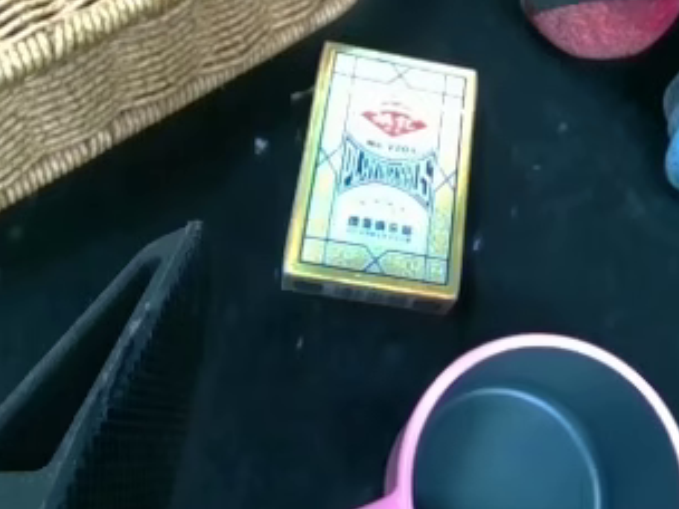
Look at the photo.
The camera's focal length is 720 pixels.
Estimate the distance between the camera and the card box located at [380, 175].
A. 14cm B. 26cm
B.
What distance is pixel [423, 501] from the camera at?
A. 34cm B. 24cm
B.
distance camera pixel [385, 231]
A. 25cm B. 12cm
A.
What's the distance to pixel [398, 206] from the camera position?
A. 26cm B. 18cm
A.
Estimate the camera's range to pixel [586, 311].
A. 27cm B. 14cm
A.
